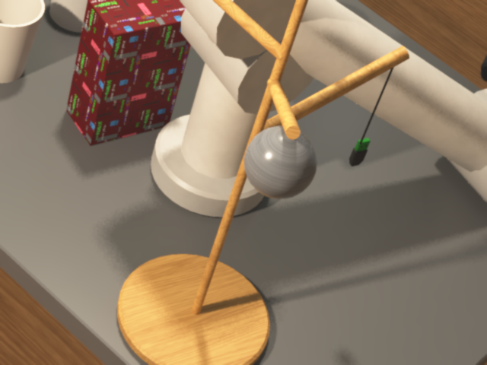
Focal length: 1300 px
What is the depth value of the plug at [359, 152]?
4.0 feet
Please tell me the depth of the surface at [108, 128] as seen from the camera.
4.7 feet
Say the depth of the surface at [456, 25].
9.9 feet
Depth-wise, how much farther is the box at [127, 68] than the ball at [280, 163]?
1.3 feet
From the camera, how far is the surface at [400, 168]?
5.1 feet
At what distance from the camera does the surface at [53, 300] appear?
4.2 feet
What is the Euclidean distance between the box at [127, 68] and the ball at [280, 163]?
1.5 feet
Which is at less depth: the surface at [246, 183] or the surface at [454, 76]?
The surface at [246, 183]
